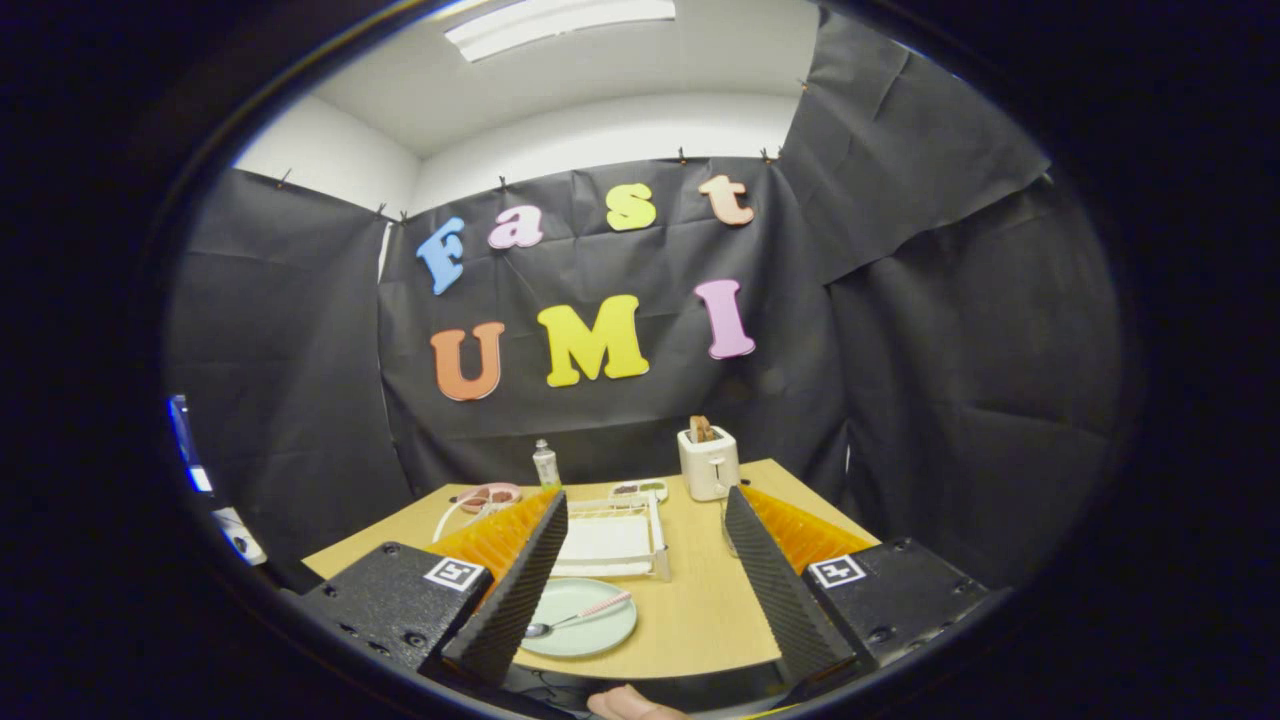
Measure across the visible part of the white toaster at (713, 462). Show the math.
Real span ≈ 12.9 cm
Edges: (681, 467), (738, 459)
Span in the image = √((738 - 681)² + (467 - 459)²) = 58 px
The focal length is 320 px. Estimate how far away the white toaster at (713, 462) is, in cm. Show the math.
Depth = focal length × real span / span in the image = 320 × 12.9 / 58 = 71.2 cm
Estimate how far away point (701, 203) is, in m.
1.059
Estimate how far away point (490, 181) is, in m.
1.076
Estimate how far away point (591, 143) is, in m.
1.093
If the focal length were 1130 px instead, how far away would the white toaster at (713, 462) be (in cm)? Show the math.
Depth = focal length × real span / span in the image = 1130 × 12.9 / 58 = 251.3 cm
